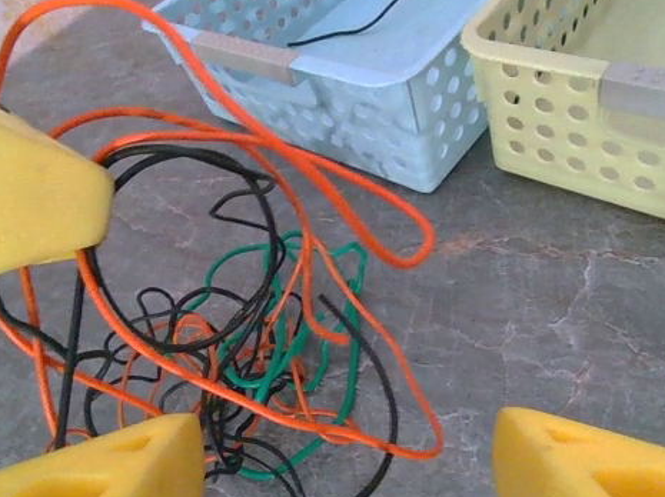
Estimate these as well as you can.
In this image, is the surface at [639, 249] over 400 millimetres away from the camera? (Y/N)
N

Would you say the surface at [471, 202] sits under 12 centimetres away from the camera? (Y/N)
N

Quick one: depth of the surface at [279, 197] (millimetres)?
about 331 millimetres

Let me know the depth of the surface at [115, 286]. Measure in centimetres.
about 32.5 centimetres

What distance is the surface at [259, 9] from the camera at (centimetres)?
about 40.0 centimetres

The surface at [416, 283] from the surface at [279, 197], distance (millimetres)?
about 108 millimetres

